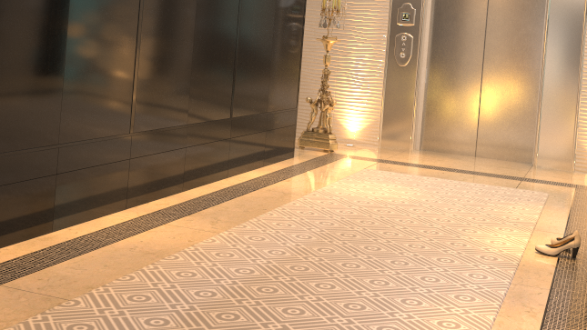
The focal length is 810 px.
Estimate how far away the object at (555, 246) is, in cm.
438.5
